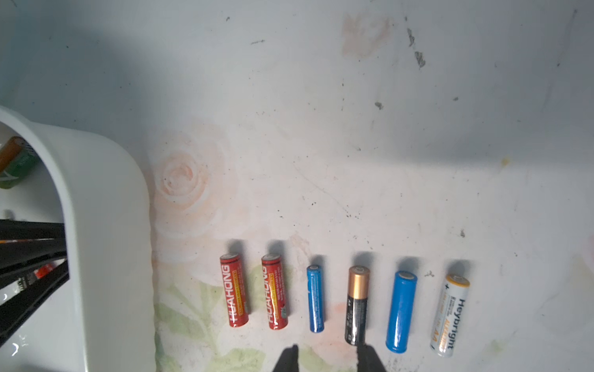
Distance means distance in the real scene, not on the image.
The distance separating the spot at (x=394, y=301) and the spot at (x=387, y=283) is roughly 0.5 inches.
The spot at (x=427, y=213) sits 6.4 inches from the camera.
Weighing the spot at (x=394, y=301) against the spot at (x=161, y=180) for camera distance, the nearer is the spot at (x=394, y=301).
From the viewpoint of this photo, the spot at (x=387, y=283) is 6.8 inches away.
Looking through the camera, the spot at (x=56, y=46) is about 8.1 inches away.
